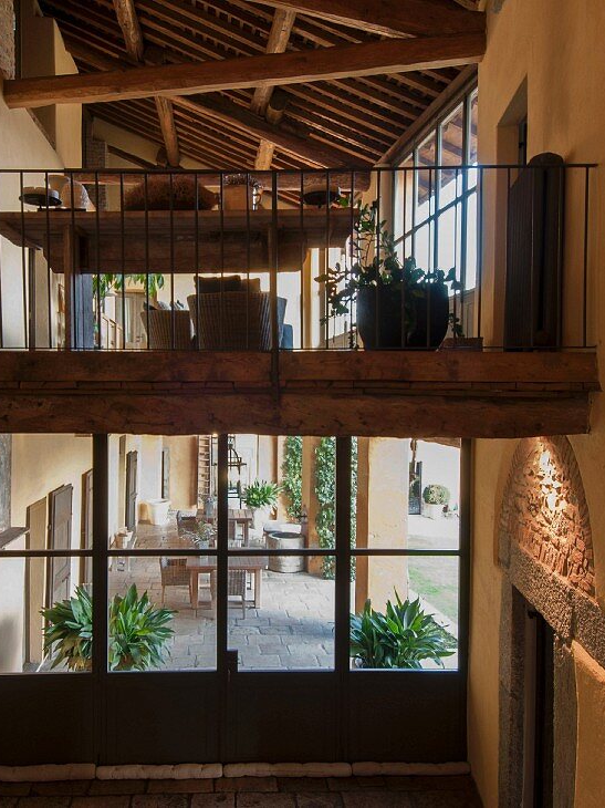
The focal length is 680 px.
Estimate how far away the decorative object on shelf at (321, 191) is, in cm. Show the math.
Opposite edges: (299, 197), (342, 197)
Actual size ≈ 26.5 cm
Apparent size = 342 − 299 = 43 px
Depth = focal length × actual size ÷ apparent size = 680 × 26.5 ÷ 43 = 419.1 cm
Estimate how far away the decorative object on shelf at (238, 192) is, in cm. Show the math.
Opposite edges: (221, 193), (260, 193)
Actual size ≈ 26.1 cm
Apparent size = 260 − 221 = 39 px
Depth = focal length × actual size ÷ apparent size = 680 × 26.1 ÷ 39 = 455.1 cm
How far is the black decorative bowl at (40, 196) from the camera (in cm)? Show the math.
Opposite edges: (19, 197), (60, 197)
Actual size ≈ 24.7 cm
Apparent size = 60 − 19 = 41 px
Depth = focal length × actual size ÷ apparent size = 680 × 24.7 ÷ 41 = 409.7 cm
